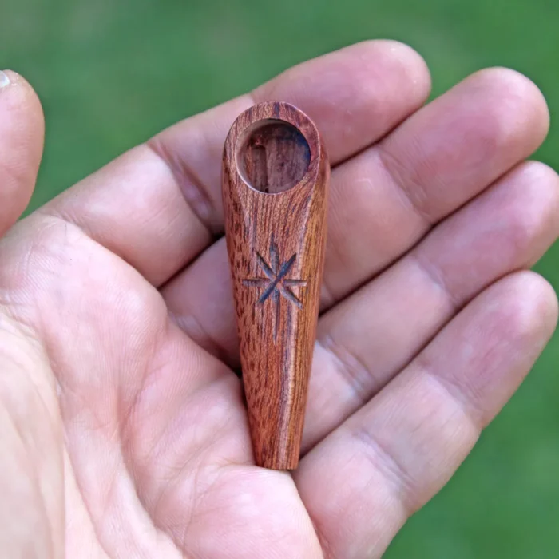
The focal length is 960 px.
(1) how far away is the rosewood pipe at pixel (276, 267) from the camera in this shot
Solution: The range from the camera to the rosewood pipe at pixel (276, 267) is 196 millimeters.
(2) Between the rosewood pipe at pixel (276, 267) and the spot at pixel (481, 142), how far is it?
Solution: The spot at pixel (481, 142) and the rosewood pipe at pixel (276, 267) sit about 52 millimeters from each other.
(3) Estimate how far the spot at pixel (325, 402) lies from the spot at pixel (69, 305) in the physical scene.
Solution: Measured in 3D, the distance from the spot at pixel (69, 305) to the spot at pixel (325, 402) is 60 millimeters.
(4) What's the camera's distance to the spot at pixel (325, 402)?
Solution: In this image, the depth of the spot at pixel (325, 402) is roughly 209 millimeters.
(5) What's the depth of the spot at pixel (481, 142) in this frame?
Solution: The spot at pixel (481, 142) has a depth from the camera of 205 millimeters.
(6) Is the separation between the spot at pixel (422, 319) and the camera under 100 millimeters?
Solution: No
